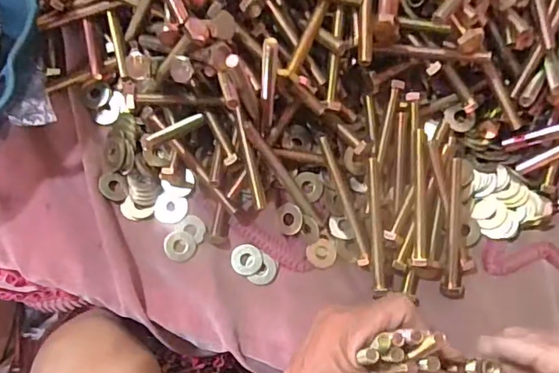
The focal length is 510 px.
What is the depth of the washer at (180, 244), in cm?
41.4
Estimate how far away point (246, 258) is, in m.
0.41
